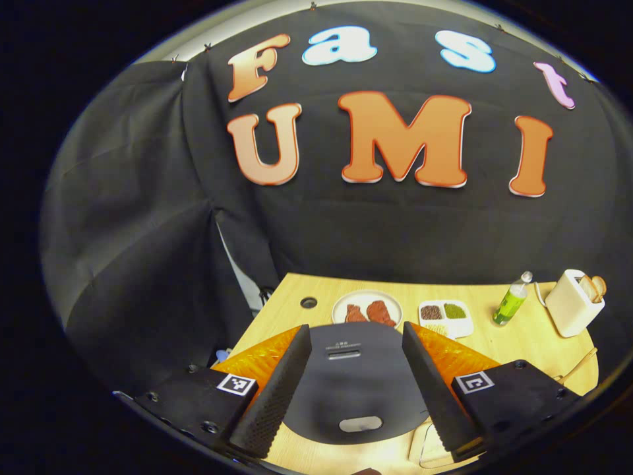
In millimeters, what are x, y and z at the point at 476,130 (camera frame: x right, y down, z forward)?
(403, -331, 367)

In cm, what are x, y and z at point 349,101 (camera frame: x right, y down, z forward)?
(7.2, -43.0, 46.7)

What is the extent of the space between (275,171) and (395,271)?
0.579 meters

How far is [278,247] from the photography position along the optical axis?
91.1 cm

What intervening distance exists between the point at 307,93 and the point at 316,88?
34 mm

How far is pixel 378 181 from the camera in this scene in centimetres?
56.1

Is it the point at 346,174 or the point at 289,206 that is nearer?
the point at 346,174

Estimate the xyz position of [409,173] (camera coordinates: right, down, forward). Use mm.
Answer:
(248, -204, 513)

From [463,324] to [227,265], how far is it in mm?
1054

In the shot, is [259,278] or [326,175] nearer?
[326,175]

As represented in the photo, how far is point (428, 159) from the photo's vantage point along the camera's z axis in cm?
47.0

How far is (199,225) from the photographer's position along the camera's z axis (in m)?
0.842

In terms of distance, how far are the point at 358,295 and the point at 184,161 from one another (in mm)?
921

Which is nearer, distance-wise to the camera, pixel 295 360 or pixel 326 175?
pixel 295 360

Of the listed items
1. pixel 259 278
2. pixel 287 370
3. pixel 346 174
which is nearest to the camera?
pixel 287 370

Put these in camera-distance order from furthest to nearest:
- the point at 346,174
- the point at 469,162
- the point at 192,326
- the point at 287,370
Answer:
the point at 192,326 → the point at 346,174 → the point at 469,162 → the point at 287,370

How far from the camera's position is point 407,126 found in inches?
17.59

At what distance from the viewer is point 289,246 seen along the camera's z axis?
33.57 inches

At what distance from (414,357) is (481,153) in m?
0.585

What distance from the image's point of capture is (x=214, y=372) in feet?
0.242

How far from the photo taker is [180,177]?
720 millimetres

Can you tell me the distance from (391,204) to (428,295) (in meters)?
0.352

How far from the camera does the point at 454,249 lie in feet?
1.834
